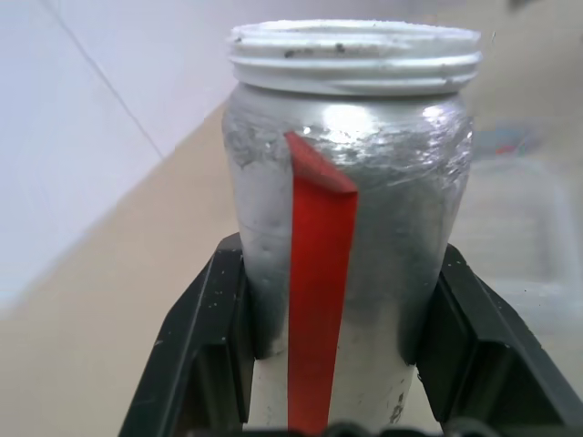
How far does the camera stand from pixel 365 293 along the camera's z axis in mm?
61

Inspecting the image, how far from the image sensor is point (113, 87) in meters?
0.632

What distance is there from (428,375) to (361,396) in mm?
15

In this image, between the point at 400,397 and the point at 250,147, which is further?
the point at 400,397

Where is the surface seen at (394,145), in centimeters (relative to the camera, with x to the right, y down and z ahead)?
(1.5, -1.2, 5.5)

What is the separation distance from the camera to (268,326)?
72mm

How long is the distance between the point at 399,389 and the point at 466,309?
0.100 ft

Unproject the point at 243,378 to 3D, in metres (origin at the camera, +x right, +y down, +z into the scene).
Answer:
(-0.010, 0.030, 0.066)

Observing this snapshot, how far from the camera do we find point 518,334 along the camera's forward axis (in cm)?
6.1

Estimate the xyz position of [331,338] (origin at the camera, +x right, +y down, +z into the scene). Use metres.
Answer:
(0.007, 0.022, 0.066)

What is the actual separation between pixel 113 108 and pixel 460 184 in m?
0.701

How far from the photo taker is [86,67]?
0.598m

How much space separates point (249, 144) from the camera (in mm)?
60

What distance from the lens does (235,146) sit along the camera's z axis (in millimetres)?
62

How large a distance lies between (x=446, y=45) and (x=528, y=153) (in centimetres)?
31.1

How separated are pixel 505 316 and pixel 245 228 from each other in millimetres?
49

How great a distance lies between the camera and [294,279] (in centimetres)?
6.0

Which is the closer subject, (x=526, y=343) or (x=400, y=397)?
(x=526, y=343)

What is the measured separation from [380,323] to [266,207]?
0.098 ft

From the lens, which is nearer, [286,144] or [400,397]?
[286,144]

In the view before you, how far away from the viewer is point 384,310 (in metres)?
0.064
